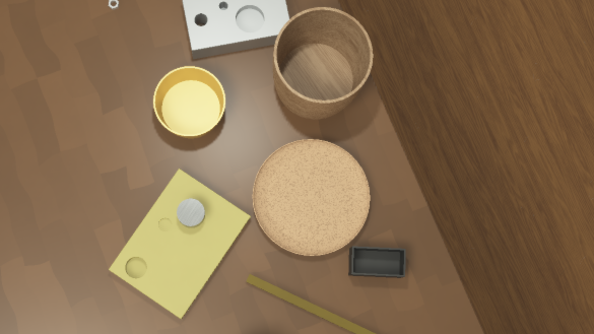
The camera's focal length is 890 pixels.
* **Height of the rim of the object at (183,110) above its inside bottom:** 40 mm
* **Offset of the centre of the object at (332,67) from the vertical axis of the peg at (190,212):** 249 mm
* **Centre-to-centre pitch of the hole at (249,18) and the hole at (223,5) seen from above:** 39 mm
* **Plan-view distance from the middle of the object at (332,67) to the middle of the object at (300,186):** 163 mm
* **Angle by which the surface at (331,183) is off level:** 0 deg
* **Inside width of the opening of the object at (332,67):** 116 mm
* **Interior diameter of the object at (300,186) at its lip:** 153 mm
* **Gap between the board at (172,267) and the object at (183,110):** 42 mm
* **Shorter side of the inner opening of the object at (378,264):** 32 mm
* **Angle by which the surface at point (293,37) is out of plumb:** 4 deg
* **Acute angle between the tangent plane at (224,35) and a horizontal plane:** 0 deg
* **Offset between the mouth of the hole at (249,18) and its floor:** 14 mm
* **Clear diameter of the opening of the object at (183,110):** 89 mm
